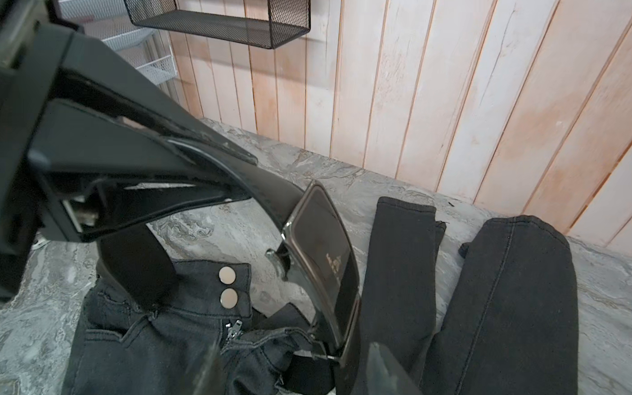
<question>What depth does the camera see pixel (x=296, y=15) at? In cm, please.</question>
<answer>Pixel (x=296, y=15) sits 50.3 centimetres from the camera.</answer>
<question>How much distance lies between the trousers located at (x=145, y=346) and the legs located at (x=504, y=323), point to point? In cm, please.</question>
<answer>The trousers located at (x=145, y=346) and the legs located at (x=504, y=323) are 40.7 centimetres apart.</answer>
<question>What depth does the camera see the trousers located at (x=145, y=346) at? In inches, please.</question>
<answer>From the lens, the trousers located at (x=145, y=346) is about 11.5 inches away.</answer>
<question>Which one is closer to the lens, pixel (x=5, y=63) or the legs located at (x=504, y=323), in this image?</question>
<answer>In this photo, of pixel (x=5, y=63) and the legs located at (x=504, y=323), the one closer to the camera is pixel (x=5, y=63).</answer>
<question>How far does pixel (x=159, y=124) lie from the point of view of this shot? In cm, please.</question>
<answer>In this image, the depth of pixel (x=159, y=124) is roughly 10.8 centimetres.</answer>
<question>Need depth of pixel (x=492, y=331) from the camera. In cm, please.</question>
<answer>The distance between the lens and pixel (x=492, y=331) is 37.7 centimetres.</answer>
